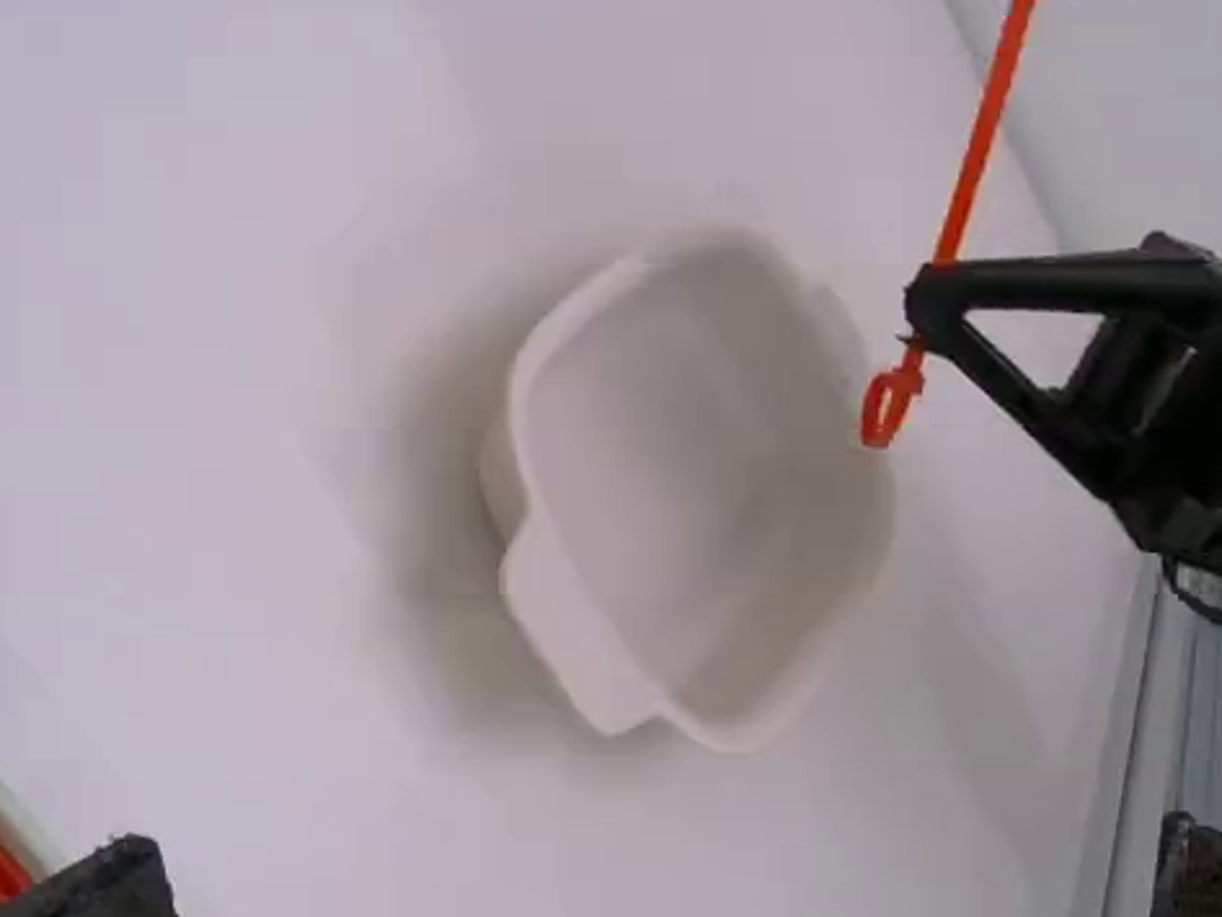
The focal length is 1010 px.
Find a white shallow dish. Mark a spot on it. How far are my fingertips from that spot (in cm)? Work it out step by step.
Where the fingertips would meet: pixel (668, 887), depth ≈ 9.5 cm
White shallow dish: pixel (688, 499), depth ≈ 37.3 cm
Ahead = object depth - fingertip depth = 37.3 - 9.5 = 27.8 cm
Right of the fingertips ≈ 0.9 cm
Down from the fingertips ≈ -4.2 cm
Total distance = sqrt(ahead^2 + right^2 + down^2) = sqrt(27.8^2 + 0.9^2 + (-4.2)^2) = 28.1 cm
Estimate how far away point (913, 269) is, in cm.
60.5
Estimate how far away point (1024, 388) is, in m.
0.283
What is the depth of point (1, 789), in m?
0.190
